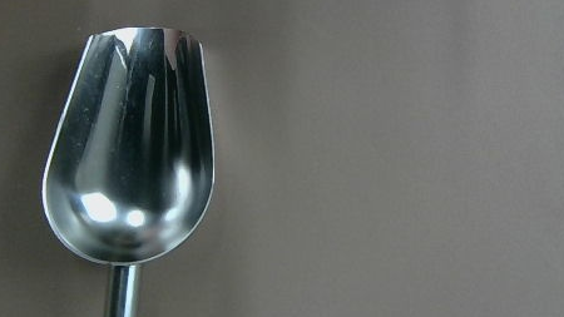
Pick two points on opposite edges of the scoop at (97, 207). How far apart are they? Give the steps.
Actual span ≈ 8.9 cm
Edges: (42, 191), (188, 236)
Span in the image = √((188 - 42)² + (236 - 191)²) = 153 px
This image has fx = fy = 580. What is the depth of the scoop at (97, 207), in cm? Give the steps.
Distance = focal length · actual span / span in the image = 580 · 8.9 / 153 = 33.7 cm
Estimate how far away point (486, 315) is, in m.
0.387
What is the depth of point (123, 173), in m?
0.352
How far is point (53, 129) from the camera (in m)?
0.376
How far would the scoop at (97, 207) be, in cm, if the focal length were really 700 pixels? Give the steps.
Distance = focal length · actual span / span in the image = 700 · 8.9 / 153 = 40.7 cm
